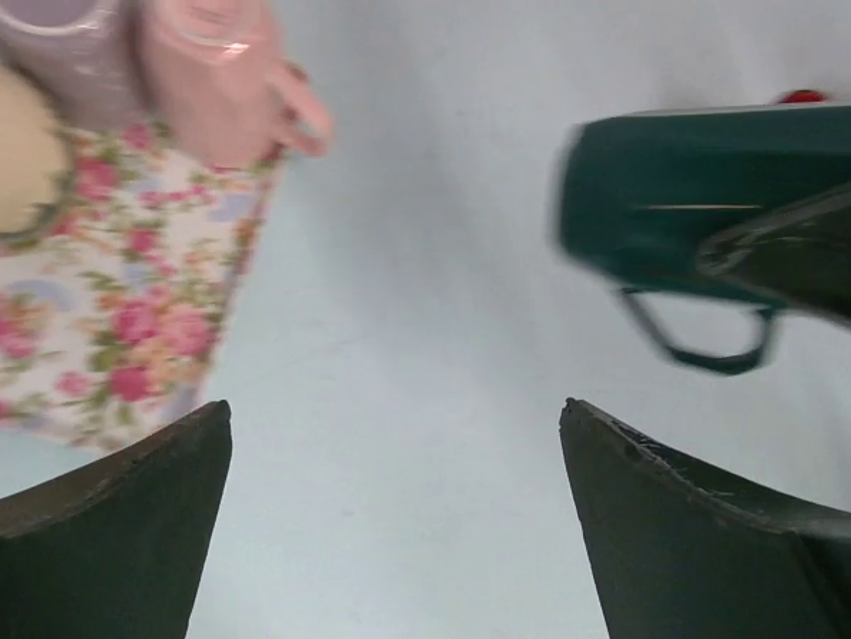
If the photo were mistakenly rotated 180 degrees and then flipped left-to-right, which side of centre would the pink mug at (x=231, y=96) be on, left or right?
left

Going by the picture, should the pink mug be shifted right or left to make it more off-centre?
left

